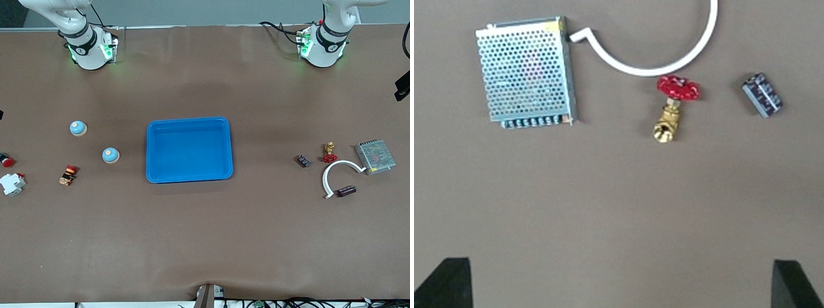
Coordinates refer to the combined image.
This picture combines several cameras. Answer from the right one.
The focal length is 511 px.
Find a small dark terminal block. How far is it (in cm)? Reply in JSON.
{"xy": [760, 92], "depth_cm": 60.1}
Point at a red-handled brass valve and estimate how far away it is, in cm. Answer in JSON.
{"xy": [673, 106], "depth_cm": 60.9}
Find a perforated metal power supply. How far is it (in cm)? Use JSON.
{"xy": [528, 75], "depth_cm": 60.4}
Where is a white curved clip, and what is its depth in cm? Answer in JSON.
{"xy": [711, 16], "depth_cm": 59.6}
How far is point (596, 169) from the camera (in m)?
0.651
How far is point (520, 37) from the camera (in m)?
0.594
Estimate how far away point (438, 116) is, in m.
0.652
